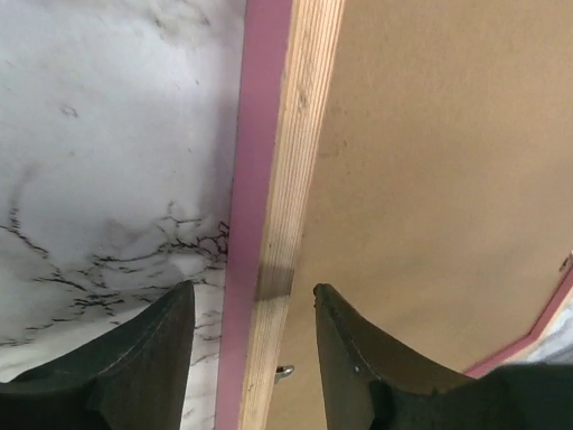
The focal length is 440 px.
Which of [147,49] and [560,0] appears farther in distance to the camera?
[560,0]

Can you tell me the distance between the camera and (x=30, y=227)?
0.111 meters

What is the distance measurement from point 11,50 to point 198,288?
0.092 meters

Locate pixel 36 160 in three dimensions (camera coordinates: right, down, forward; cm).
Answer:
(-6.0, -1.3, 10.4)

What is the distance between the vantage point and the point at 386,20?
13.2 cm

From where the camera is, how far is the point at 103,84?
0.104 meters

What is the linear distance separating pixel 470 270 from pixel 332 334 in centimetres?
18.0

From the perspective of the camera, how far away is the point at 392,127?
15.6 centimetres

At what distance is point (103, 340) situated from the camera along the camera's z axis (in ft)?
0.300

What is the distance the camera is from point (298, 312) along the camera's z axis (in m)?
0.181

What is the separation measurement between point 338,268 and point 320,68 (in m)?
0.091

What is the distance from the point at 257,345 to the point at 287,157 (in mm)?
76

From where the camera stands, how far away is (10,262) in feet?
0.368

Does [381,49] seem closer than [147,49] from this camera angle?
No

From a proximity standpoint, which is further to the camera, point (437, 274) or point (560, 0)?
point (437, 274)

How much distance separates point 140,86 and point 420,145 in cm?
10.7

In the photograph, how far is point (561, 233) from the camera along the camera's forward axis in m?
0.312

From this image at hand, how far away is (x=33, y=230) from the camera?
0.111 metres

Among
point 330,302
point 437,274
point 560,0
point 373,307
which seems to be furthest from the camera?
point 437,274

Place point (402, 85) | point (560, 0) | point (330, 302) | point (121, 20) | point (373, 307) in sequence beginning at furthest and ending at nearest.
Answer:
point (373, 307), point (560, 0), point (402, 85), point (330, 302), point (121, 20)

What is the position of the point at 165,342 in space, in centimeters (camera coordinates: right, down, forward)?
(-2.9, 3.0, 10.3)

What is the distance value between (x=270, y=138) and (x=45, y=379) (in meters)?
0.078

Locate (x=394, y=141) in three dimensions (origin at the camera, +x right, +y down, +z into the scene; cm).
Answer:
(3.9, -2.6, 16.0)
